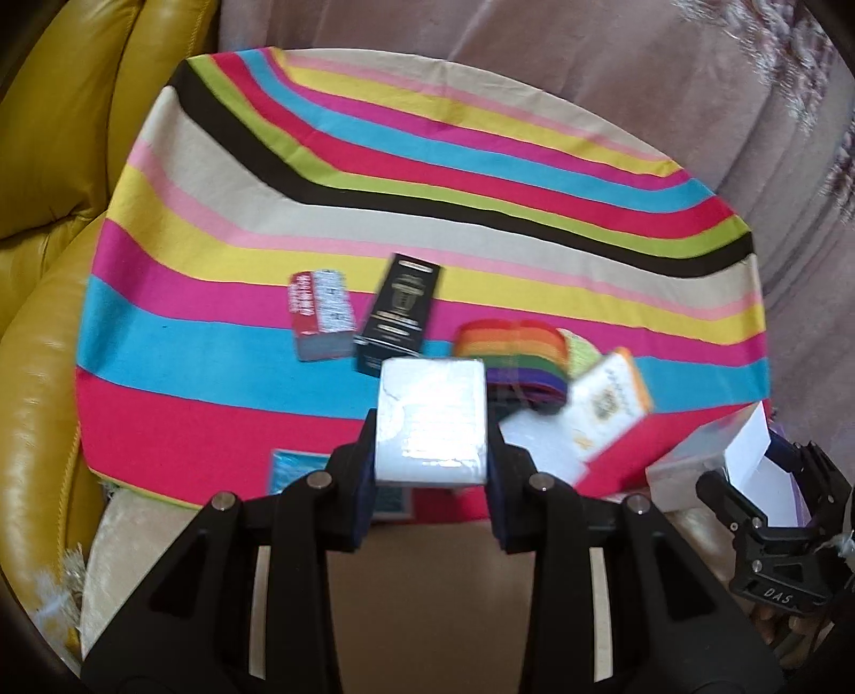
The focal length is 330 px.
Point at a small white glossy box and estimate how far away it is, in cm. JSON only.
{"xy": [432, 421], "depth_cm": 9.8}
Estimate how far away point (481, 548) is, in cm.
15.6
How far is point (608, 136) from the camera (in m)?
0.508
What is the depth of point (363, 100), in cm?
41.3
